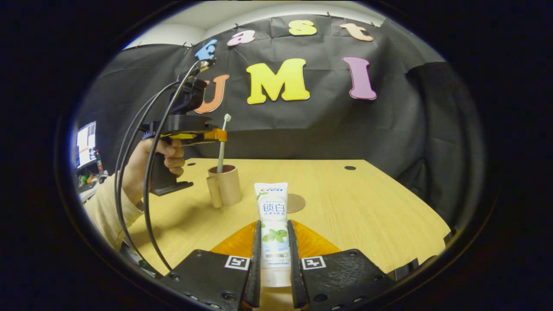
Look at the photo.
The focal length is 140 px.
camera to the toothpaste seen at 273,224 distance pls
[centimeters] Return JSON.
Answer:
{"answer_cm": 12.2}
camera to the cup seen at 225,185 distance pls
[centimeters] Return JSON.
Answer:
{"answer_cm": 28.5}
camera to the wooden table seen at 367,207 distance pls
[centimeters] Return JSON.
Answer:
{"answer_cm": 25.0}
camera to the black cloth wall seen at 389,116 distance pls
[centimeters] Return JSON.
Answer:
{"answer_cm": 48.7}
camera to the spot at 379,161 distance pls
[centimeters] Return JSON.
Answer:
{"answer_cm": 56.4}
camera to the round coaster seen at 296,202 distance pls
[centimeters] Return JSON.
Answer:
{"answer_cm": 30.9}
